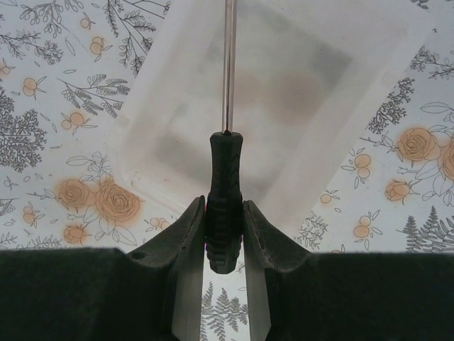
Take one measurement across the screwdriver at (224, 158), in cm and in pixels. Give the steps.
Real span ≈ 12.0 cm
Edge pixels: (224, 36), (224, 273)
Span in the image = 273 − 36 = 237 px
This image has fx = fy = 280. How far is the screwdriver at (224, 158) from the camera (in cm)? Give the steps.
Depth = focal length × real span / span in the image = 280 × 12.0 / 237 = 14.2 cm
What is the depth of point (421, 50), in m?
0.207
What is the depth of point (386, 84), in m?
0.213
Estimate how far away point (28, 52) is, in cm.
22.9
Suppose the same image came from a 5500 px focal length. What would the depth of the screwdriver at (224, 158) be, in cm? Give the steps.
Depth = focal length × real span / span in the image = 5500 × 12.0 / 237 = 278.5 cm
